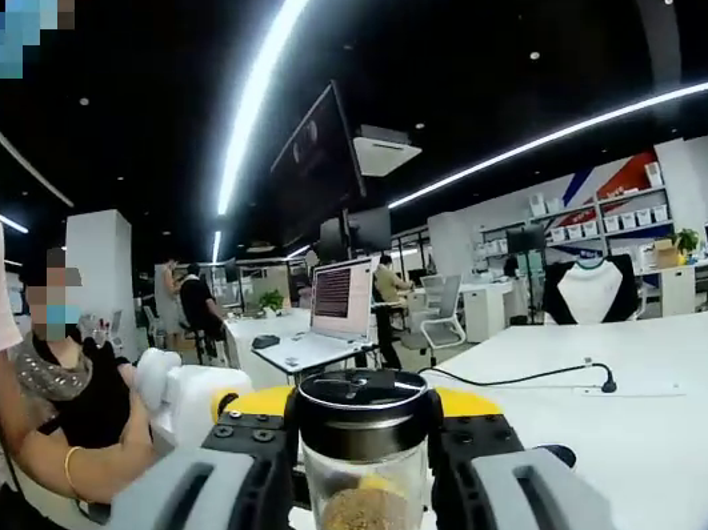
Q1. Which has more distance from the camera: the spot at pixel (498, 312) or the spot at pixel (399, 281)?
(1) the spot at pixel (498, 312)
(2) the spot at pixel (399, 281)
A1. 2

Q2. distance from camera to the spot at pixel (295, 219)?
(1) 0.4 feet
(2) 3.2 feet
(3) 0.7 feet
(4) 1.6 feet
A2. 2

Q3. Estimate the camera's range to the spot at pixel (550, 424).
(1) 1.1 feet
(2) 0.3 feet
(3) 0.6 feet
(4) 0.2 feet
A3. 1

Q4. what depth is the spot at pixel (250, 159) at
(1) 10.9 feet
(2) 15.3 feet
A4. 1

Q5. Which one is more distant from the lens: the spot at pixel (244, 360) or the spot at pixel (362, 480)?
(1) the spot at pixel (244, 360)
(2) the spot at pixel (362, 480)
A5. 1

